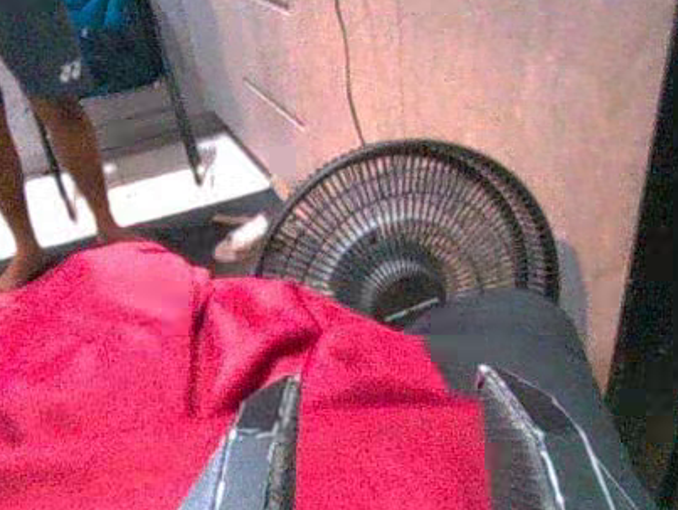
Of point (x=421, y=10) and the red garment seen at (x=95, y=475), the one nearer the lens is the red garment seen at (x=95, y=475).
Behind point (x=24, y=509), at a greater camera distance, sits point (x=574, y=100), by 22 inches.
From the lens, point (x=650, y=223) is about 24 inches away.
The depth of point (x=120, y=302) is 9 inches.
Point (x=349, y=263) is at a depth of 27 inches.
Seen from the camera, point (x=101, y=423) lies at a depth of 8 inches.
